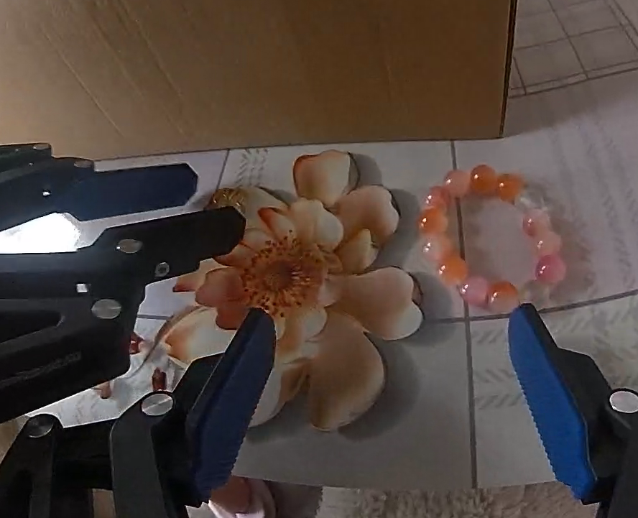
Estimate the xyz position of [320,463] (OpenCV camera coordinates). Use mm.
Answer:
(-2, 62, 124)

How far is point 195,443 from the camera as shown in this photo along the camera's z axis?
0.245 feet

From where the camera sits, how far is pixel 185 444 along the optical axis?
76 mm

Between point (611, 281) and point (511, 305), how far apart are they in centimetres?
3.3

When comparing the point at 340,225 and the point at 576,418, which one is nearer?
the point at 576,418

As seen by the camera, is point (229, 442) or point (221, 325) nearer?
point (229, 442)

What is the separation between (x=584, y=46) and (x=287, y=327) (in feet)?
0.584

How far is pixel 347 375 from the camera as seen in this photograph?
0.439 ft

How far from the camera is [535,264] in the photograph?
12.9 cm

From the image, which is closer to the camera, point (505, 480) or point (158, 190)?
point (505, 480)

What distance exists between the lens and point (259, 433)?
133mm

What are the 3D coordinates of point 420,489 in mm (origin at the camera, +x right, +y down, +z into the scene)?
(26, 67, 112)

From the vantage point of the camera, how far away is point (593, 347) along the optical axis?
110 mm

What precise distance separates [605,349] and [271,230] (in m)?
0.124

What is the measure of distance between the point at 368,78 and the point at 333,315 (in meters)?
0.082

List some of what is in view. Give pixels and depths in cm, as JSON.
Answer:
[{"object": "cardboard box", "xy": [241, 23], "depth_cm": 12.8}, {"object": "tablecloth", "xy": [636, 181], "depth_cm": 12.2}]

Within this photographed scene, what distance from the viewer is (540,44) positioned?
172mm

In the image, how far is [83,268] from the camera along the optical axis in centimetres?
10.3
